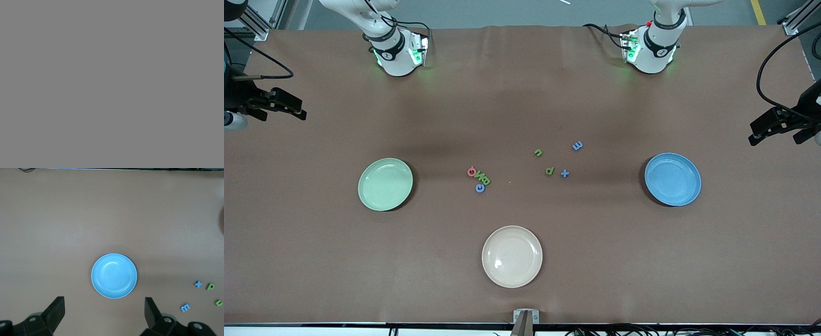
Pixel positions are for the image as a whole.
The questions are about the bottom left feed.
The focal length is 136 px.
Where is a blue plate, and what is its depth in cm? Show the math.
Location: (113, 276)
Opposite edges: (91, 276), (137, 276)
Apparent span = 137 − 91 = 46 px
Physical span ≈ 20.2 cm
Depth = focal length × physical span ÷ apparent span = 136 × 20.2 ÷ 46 = 59.7 cm
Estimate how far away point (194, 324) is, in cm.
9.8
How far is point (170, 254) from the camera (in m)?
0.605
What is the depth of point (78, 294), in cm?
62.4
